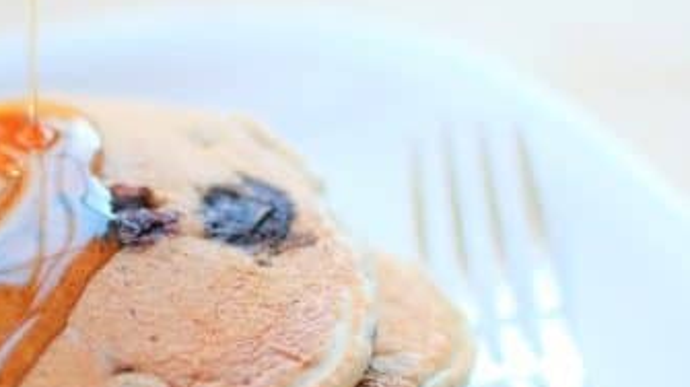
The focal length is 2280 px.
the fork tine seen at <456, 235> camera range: 41.0 centimeters
